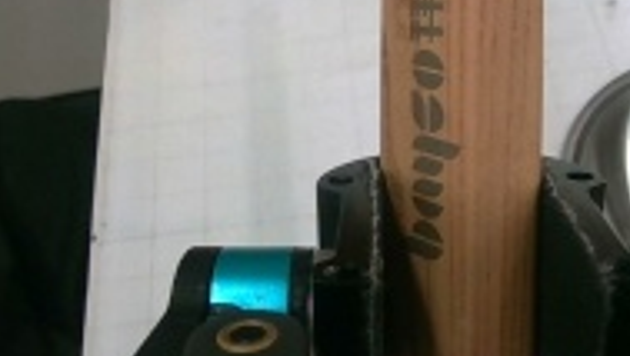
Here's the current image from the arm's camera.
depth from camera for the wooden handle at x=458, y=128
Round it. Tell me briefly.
Somewhere near 9 centimeters.

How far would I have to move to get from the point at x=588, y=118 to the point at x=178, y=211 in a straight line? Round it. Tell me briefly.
~19 centimeters

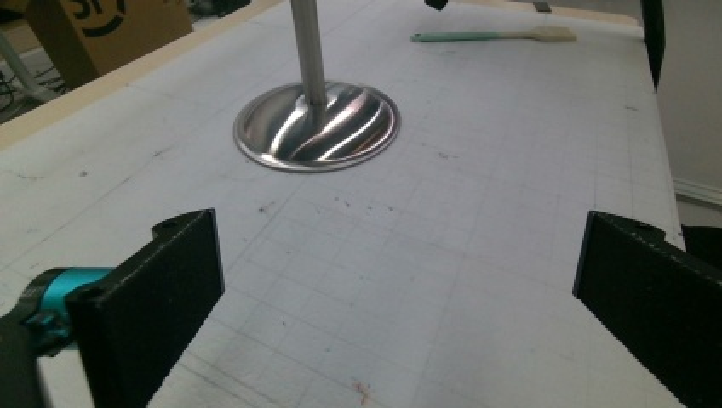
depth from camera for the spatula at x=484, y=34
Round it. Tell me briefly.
Somewhere near 46 centimeters.

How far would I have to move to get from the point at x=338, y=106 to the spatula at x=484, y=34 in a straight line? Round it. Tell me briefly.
~25 centimeters

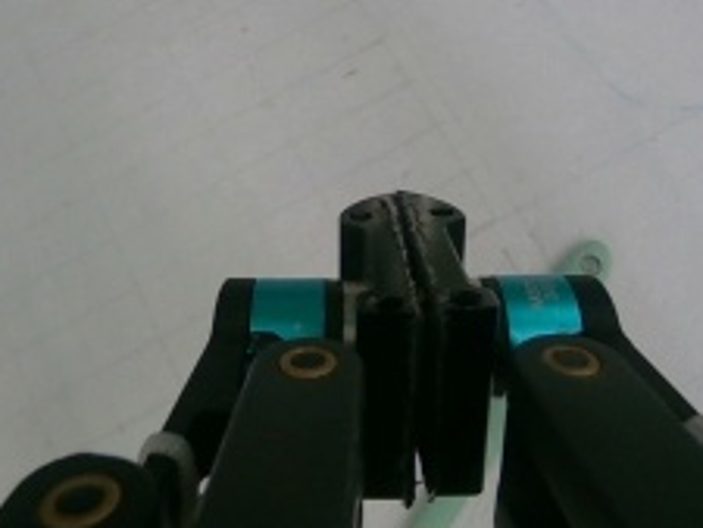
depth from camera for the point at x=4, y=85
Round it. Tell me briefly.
Somewhere near 25 centimeters.

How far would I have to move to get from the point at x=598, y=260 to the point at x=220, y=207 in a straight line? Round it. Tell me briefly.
~13 centimeters

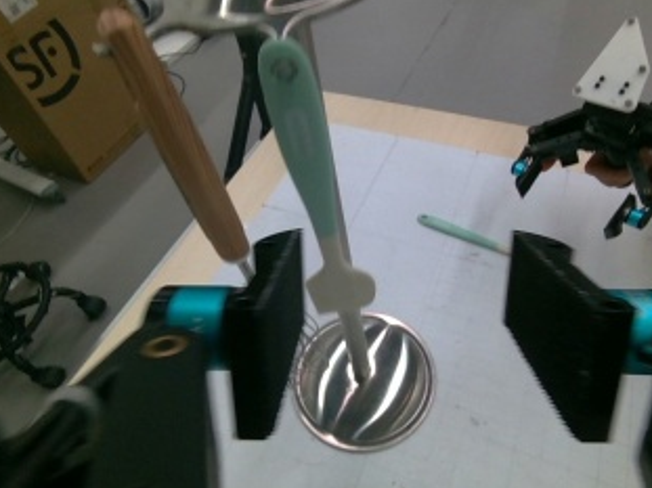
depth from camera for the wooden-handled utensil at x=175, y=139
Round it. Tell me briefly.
Somewhere near 18 centimeters.

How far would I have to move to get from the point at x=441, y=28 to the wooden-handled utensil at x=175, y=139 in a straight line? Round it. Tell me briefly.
~218 centimeters

